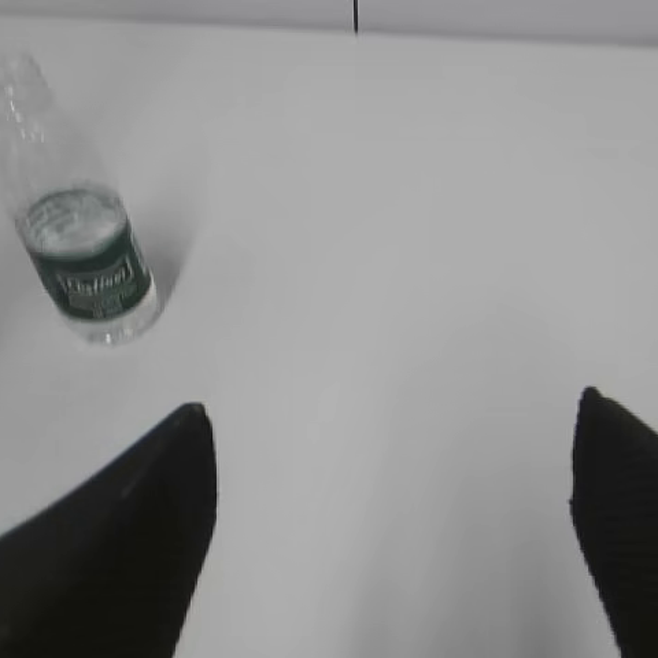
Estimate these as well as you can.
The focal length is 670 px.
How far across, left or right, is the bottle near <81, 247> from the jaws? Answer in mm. left by 172mm
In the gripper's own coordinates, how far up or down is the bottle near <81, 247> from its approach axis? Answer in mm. down by 55mm
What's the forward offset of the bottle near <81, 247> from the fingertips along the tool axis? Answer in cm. about 26.5cm
